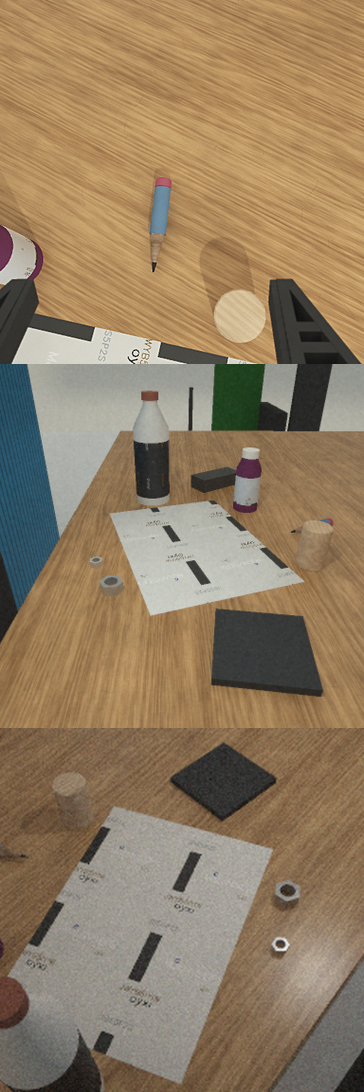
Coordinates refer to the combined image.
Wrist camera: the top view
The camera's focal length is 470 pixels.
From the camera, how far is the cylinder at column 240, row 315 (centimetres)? Somewhere near 35.6 centimetres.
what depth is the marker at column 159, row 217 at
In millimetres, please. Depth: 431 millimetres.
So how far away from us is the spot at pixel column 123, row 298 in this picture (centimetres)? That's 42.6 centimetres.
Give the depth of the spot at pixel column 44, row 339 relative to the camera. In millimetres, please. That's 421 millimetres.
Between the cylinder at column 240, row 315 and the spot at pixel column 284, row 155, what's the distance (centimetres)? Approximately 17.2 centimetres.
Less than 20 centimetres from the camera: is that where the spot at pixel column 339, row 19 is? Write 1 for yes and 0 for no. 0
